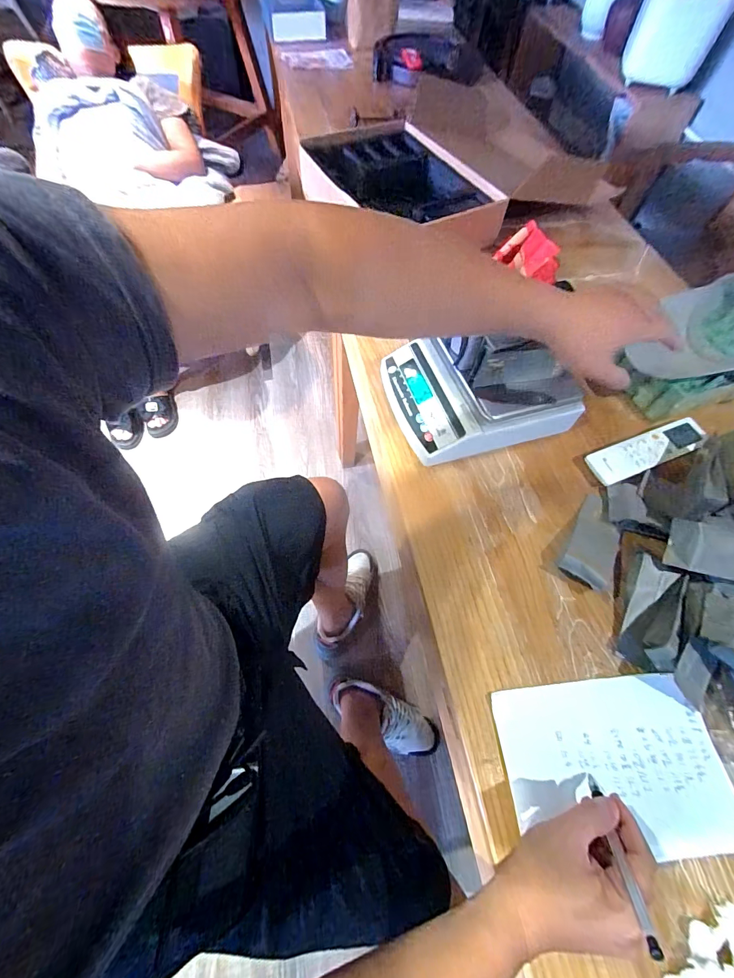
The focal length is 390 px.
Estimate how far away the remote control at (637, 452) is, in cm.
55.4
